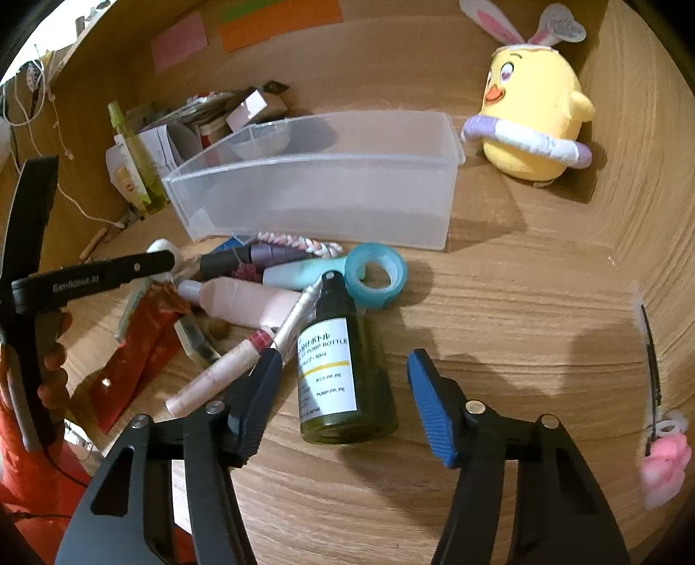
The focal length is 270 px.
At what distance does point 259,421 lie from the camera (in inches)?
3.09

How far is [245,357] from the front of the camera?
0.143 m

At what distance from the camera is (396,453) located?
0.355 ft

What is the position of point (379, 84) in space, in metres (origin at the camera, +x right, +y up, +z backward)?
(0.055, 0.302, -0.312)

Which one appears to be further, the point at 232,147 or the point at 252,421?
the point at 232,147

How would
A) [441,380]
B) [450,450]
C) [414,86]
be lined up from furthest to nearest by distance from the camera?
[414,86] → [441,380] → [450,450]

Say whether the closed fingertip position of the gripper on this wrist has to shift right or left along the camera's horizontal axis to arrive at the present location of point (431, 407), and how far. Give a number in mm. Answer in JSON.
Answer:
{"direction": "right", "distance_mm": 30}

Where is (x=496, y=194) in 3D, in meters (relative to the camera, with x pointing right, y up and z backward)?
(0.163, 0.100, -0.238)

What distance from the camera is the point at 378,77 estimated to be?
0.991ft

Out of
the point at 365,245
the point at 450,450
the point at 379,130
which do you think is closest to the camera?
the point at 450,450

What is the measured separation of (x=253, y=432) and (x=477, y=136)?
31.5 cm

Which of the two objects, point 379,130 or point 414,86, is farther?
point 414,86

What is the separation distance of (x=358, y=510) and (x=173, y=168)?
0.435 m

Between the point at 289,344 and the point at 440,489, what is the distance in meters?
0.111

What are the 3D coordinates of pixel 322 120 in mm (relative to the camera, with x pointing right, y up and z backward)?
(-24, 198, -270)

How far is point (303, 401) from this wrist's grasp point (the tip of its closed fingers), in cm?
3.3

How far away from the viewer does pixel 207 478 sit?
4.7 centimetres

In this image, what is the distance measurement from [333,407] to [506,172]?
0.305 metres

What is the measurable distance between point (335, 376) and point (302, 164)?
0.134 metres

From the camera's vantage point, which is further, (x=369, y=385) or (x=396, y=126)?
(x=396, y=126)

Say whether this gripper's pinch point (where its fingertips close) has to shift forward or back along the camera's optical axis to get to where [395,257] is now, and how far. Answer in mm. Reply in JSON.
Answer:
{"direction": "forward", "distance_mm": 35}

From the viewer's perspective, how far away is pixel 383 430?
0.100 meters

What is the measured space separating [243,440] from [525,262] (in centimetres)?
21.1

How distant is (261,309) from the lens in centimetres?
16.9

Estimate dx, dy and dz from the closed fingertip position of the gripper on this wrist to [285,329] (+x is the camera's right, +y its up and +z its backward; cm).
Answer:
(-3.3, 1.4, -1.7)

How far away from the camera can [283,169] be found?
0.169 meters

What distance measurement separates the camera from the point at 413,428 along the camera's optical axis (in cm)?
11.5
